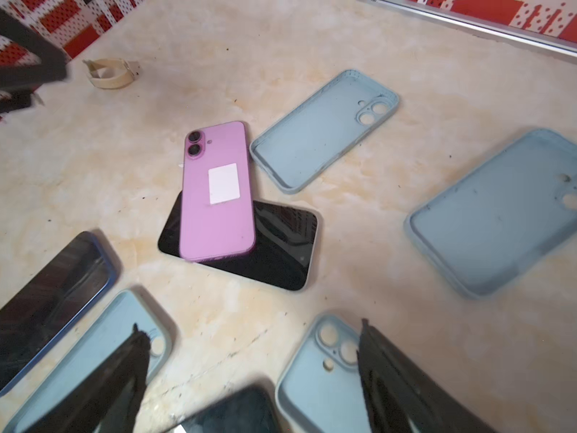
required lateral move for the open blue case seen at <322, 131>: Right
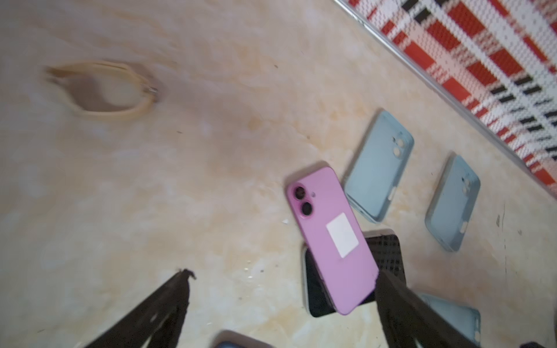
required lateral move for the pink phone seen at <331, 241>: Right
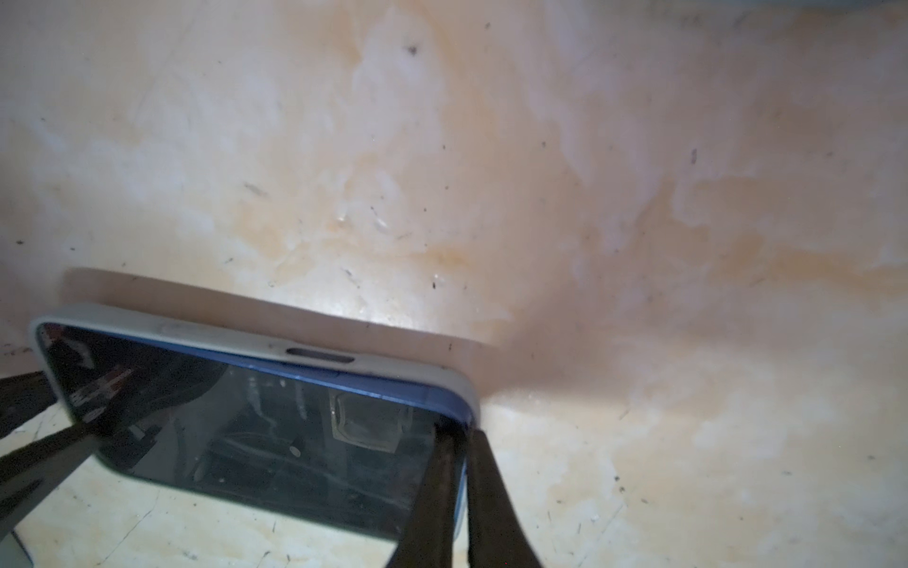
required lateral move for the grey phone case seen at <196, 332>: Left
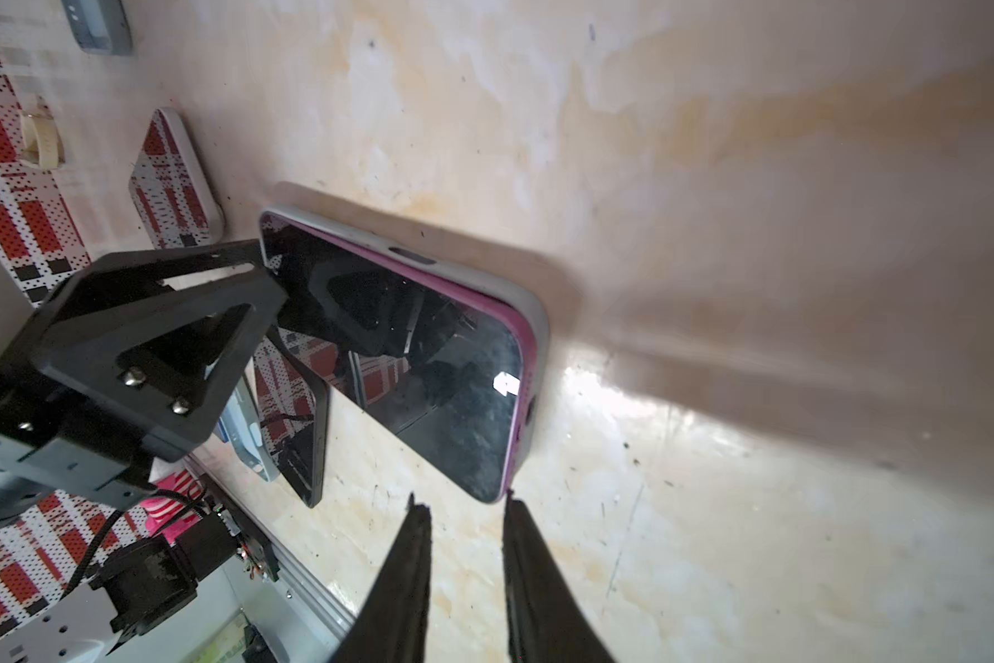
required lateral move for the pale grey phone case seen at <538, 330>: Right
